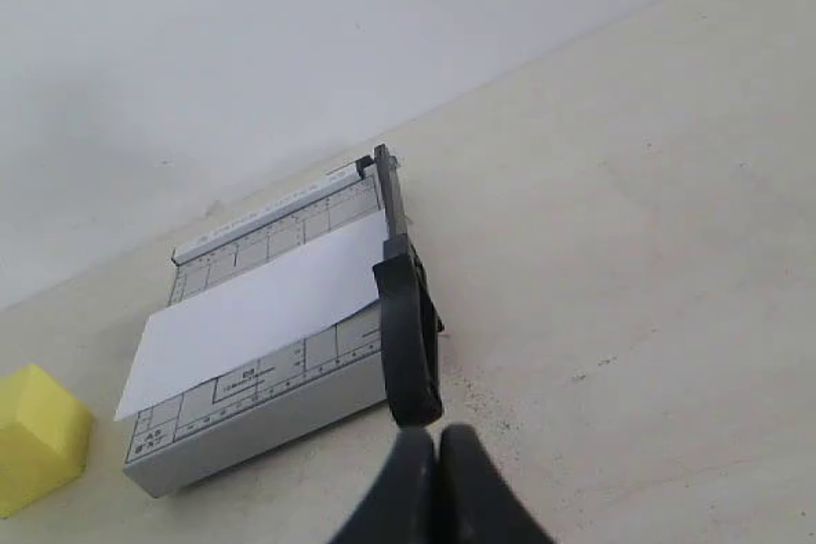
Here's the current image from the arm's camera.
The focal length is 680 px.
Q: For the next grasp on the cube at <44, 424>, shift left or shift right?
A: left
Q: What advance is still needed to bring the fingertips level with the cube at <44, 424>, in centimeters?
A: approximately 28.5 centimeters
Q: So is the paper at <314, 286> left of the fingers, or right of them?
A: left
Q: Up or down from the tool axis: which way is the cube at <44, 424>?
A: down
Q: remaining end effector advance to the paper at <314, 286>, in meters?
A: approximately 0.304 meters
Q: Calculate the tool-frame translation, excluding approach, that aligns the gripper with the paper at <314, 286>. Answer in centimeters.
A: 7.6 centimeters left, 7.4 centimeters down
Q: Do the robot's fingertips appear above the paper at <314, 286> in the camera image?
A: no
